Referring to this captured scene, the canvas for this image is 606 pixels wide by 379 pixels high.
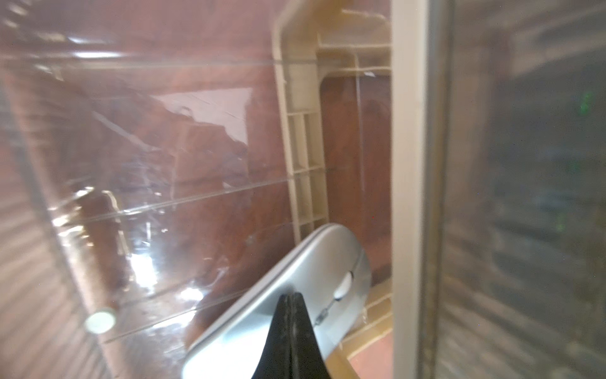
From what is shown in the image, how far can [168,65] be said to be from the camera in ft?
0.31

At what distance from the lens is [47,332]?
9.3 cm

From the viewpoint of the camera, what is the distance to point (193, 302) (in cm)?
11.8

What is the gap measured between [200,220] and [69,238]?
2.03 inches

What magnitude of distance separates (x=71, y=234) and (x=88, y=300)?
30mm

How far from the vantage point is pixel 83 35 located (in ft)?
0.27

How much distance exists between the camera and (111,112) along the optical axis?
8.9 cm

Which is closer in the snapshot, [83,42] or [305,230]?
[83,42]

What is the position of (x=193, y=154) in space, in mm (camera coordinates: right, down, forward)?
(-50, -15, 104)

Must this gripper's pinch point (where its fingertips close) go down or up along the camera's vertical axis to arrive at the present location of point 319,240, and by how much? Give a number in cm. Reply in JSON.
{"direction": "up", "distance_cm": 2.6}

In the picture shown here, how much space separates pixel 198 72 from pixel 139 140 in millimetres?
40

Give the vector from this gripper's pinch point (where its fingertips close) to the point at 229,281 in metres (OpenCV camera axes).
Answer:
(-0.039, 0.000, 0.029)

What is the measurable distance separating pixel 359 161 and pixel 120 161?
13.5 cm

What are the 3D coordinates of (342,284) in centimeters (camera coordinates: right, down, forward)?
(2.4, 4.7, 11.1)

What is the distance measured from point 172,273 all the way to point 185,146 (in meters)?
0.06

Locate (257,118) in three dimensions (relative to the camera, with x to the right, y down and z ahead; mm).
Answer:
(-21, -35, 115)

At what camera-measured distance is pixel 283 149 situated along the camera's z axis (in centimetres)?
12.4

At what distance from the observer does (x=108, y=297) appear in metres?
0.10

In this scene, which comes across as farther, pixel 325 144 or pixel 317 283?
pixel 325 144

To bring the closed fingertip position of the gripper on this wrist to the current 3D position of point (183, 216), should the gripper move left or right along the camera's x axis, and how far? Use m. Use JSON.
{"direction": "left", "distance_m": 0.057}

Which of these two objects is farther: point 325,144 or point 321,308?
point 325,144

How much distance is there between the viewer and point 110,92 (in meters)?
0.09

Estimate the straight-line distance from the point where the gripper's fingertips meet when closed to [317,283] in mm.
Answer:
14

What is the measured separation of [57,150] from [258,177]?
0.08 m

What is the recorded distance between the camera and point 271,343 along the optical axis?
0.07m
